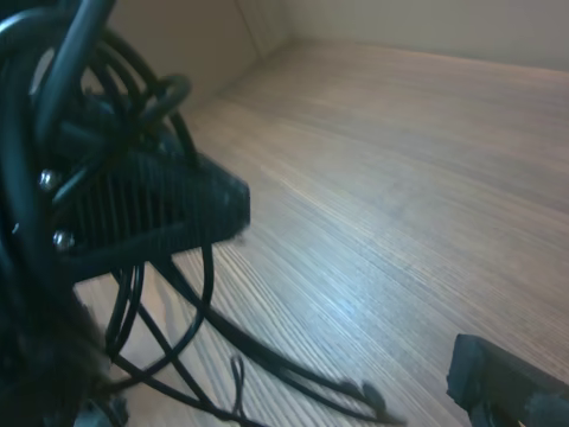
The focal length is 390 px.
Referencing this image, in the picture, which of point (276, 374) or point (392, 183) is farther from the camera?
point (392, 183)

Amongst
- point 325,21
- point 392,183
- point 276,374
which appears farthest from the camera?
point 325,21

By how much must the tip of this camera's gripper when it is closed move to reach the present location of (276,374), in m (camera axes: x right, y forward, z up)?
(-0.006, 0.305, -0.133)

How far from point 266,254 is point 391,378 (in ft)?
0.750

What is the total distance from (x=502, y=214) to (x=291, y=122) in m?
0.417

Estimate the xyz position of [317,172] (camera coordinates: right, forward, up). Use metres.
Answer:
(0.050, 0.599, 0.064)

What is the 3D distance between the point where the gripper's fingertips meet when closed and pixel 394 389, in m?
0.299

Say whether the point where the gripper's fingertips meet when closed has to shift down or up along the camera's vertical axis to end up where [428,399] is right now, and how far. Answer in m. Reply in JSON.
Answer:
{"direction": "down", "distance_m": 0.125}

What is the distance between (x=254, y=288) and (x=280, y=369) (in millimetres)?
115

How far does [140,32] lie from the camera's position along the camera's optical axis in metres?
0.843

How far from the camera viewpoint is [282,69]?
0.909m

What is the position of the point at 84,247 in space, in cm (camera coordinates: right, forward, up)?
(-6.8, 12.9, -1.1)

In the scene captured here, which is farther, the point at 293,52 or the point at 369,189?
the point at 293,52

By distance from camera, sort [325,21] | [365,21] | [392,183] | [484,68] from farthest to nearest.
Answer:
1. [325,21]
2. [365,21]
3. [484,68]
4. [392,183]

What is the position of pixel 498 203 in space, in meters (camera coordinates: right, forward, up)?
(0.242, 0.438, 0.011)

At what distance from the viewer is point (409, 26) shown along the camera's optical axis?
0.715m

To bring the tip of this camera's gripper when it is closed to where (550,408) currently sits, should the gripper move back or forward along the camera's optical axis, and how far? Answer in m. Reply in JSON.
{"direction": "back", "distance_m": 0.029}

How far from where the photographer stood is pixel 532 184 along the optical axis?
0.438 metres

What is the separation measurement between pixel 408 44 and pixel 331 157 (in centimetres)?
31.8

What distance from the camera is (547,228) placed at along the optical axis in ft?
1.300

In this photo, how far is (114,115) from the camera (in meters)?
0.126

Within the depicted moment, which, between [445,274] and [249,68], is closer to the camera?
[445,274]

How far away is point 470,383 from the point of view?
91 millimetres

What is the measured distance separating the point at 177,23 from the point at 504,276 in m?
0.839

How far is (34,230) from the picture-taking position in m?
0.092

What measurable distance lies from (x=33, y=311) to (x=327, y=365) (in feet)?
1.098

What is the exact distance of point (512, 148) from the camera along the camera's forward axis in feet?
1.587
